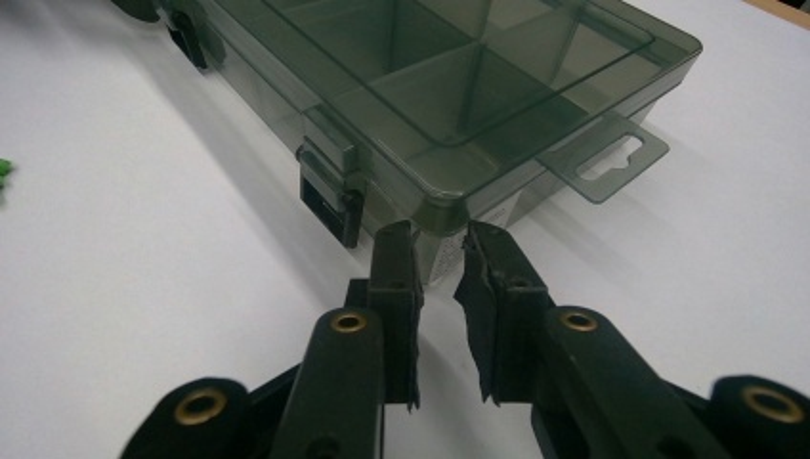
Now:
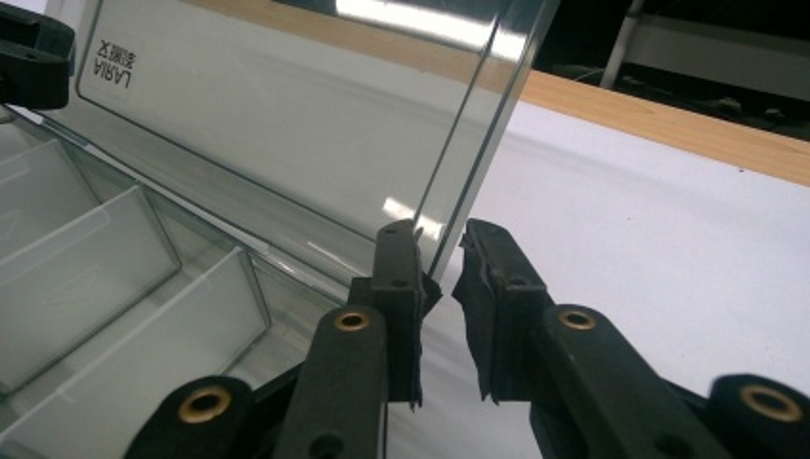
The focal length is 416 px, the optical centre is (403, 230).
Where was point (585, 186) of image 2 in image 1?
[792, 69]
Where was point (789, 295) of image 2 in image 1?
out of view
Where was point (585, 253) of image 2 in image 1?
[784, 109]
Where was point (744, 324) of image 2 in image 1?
out of view
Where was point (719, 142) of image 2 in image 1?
out of view
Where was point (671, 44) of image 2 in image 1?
out of view
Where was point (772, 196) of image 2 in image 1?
out of view
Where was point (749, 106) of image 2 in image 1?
out of view
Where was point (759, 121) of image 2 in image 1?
out of view
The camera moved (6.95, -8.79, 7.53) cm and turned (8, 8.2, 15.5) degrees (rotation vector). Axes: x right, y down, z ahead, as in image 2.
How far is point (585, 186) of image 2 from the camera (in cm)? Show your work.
Match in image 1: (792, 69)
Lens distortion: small
Without the rotation = (792, 69) rotated by (-8, -8.2, -15.5) degrees = (638, 70)
Disparity in y = 70 - 186 = -116 px
Pixels from centre = 70 - 230 = -160 px
Depth = (focal length * move down - pixels from centre * move ahead) / disparity = (416 * (-8.79) - (-160) * 7.53) / (-116) = (-3656.64 - (-1204.8)) / (-116) = -2451.84 / (-116) = 21.1 cm
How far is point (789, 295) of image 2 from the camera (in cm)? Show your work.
Match in image 1: out of view, so can't triangulate
Depth by eye ≈ 16.4 cm
